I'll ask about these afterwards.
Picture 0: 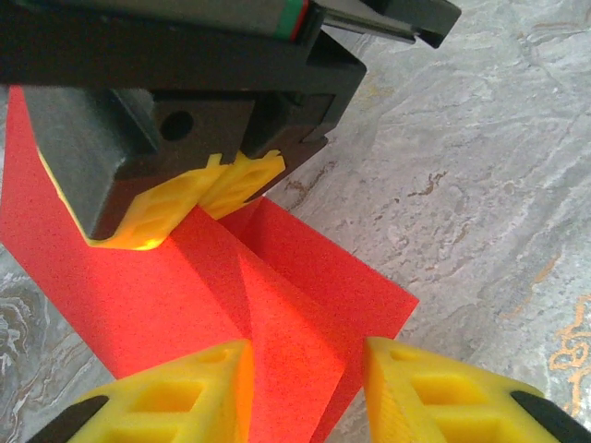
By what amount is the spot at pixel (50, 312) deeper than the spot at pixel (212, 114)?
roughly 11.4 centimetres

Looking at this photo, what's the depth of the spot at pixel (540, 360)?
roughly 11.3 centimetres

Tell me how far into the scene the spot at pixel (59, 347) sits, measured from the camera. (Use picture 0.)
roughly 16.8 centimetres

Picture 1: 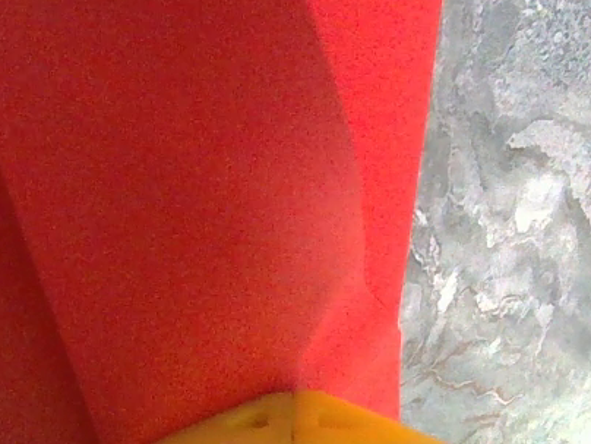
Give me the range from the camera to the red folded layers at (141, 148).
roughly 6.2 centimetres

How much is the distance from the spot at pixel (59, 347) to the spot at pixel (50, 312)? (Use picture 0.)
roughly 1.8 centimetres

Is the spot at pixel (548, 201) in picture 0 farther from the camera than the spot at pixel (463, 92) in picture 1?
yes

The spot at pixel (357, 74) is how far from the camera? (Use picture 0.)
roughly 7.6 centimetres

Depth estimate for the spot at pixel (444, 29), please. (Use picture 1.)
roughly 9.2 centimetres

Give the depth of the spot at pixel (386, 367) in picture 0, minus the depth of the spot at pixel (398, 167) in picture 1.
-2.1 centimetres

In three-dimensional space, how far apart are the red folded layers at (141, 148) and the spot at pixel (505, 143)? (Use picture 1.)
roughly 8.2 centimetres

